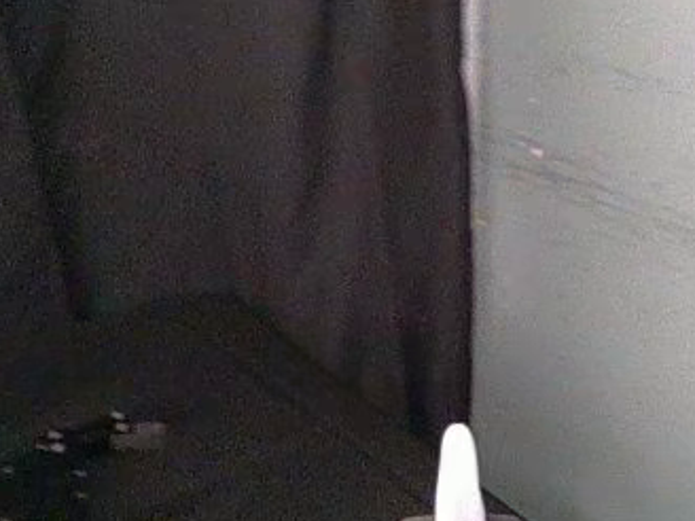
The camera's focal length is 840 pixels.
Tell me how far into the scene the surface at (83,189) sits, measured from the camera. Approximately 92.7 cm
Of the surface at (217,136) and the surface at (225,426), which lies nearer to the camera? The surface at (225,426)
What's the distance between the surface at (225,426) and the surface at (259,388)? Approximately 7.0 cm
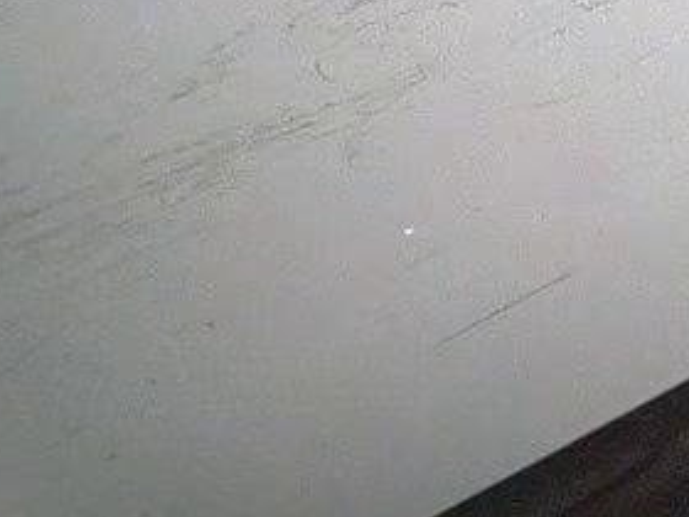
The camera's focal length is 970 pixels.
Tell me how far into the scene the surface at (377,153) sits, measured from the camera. Approximately 69.4 cm
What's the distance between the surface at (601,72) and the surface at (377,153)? Approximately 18.2 cm
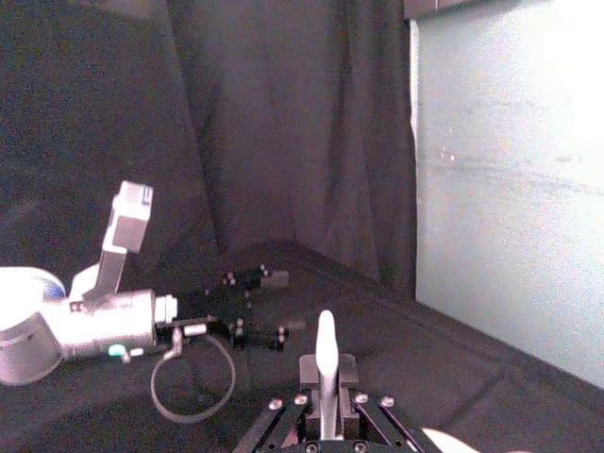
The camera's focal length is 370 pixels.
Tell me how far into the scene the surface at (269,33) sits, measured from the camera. Approximately 74.5 cm
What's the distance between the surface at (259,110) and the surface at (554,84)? Approximately 54.3 cm
